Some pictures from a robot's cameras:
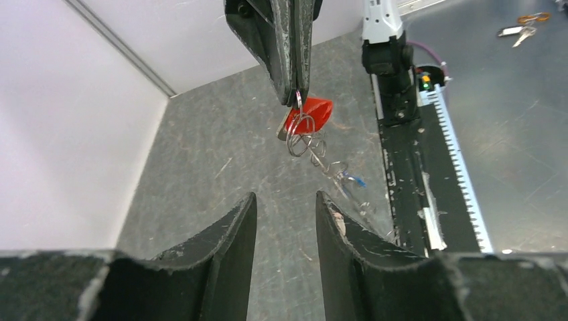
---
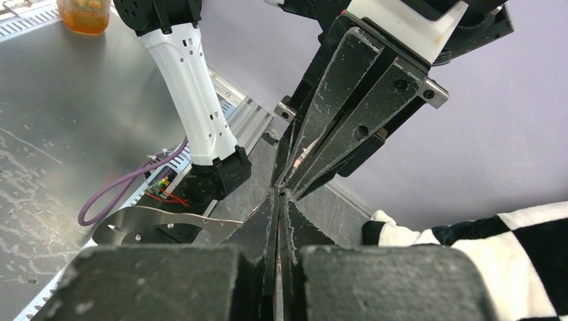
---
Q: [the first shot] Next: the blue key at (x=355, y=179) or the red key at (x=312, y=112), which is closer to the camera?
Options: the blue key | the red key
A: the red key
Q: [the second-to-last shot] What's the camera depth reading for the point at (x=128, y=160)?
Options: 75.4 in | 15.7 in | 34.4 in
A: 34.4 in
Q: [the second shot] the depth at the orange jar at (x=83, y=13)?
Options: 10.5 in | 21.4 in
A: 21.4 in
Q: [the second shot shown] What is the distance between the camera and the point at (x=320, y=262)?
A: 1.3 in
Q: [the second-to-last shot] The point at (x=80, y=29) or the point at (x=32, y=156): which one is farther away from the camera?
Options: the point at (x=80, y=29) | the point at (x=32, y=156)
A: the point at (x=80, y=29)
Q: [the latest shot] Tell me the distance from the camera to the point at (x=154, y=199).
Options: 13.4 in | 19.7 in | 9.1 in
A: 19.7 in
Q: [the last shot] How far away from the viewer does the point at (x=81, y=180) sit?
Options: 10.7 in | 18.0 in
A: 18.0 in
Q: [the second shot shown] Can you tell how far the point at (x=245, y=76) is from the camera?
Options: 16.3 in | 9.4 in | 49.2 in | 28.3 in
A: 28.3 in
